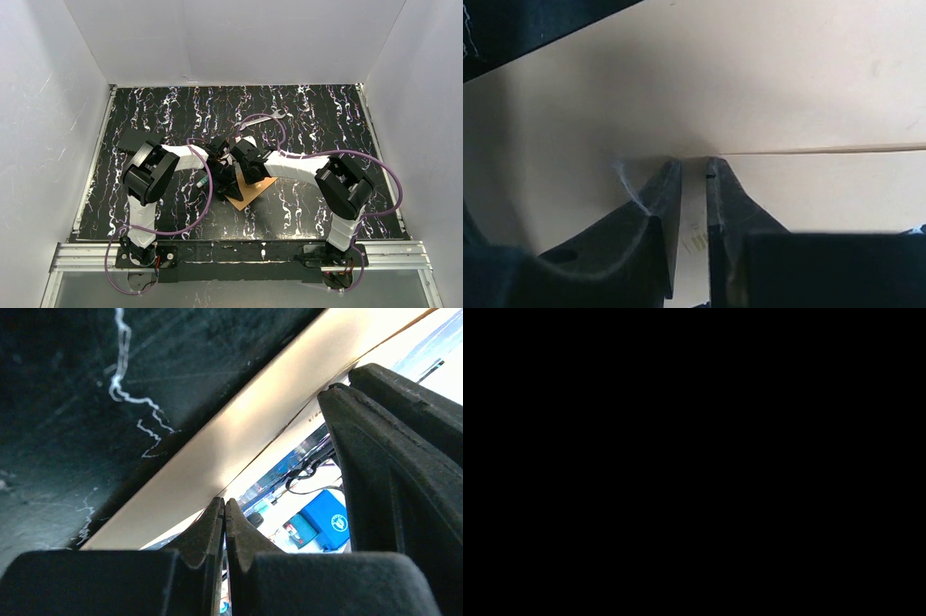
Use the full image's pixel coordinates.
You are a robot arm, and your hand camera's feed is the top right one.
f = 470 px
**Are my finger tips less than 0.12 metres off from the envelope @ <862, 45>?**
yes

